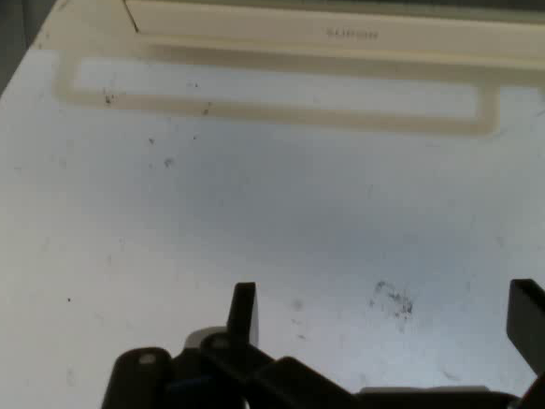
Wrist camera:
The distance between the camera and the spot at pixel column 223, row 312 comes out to 46.4 cm.
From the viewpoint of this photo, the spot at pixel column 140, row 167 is 51.2 cm away.
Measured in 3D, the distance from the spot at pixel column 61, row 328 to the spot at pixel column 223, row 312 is 13.2 cm.
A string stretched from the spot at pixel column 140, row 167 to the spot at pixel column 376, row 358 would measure 26.2 cm.
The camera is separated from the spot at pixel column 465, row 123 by 51.4 cm.
